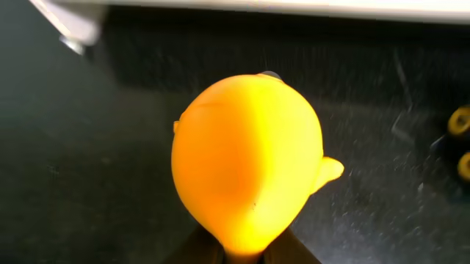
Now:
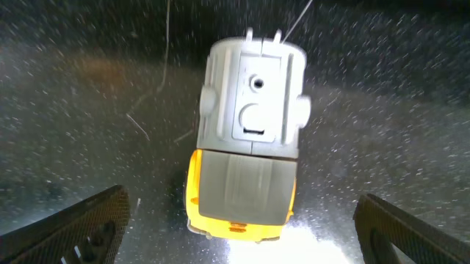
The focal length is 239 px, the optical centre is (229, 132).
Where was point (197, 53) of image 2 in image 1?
[429, 85]
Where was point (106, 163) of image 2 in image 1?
[393, 158]
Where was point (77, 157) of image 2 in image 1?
[370, 154]
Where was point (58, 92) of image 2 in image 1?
[343, 113]
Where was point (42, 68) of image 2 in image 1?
[328, 99]
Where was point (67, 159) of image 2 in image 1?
[363, 156]
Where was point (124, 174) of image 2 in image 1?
[408, 164]
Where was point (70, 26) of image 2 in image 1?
[338, 73]
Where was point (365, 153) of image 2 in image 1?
out of view
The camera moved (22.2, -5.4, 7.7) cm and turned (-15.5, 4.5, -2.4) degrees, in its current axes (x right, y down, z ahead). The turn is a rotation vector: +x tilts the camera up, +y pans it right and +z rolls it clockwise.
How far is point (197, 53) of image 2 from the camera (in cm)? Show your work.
Same point in image 1: (429, 85)
Lens distortion: small
Without the rotation = (429, 85) rotated by (15.5, -4.5, 2.4) degrees = (418, 26)
Disparity in x = 418 - 197 = 221 px
Pixels from centre = 418 - 229 = 189 px
Depth = (focal length × move right - pixels from centre × move ahead) / disparity = (239 × 22.2 - 189 × 7.7) / 221 = (5305.8 - 1455.3) / 221 = 3850.5 / 221 = 17.4 cm
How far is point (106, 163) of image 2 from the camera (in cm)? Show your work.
Same point in image 1: (393, 158)
Lens distortion: small
Without the rotation = (393, 158) rotated by (15.5, -4.5, 2.4) degrees = (367, 99)
Disparity in x = 367 - 106 = 261 px
Pixels from centre = 367 - 229 = 138 px
Depth = (focal length × move right - pixels from centre × move ahead) / disparity = (239 × 22.2 - 138 × 7.7) / 261 = (5305.8 - 1062.6) / 261 = 4243.2 / 261 = 16.3 cm
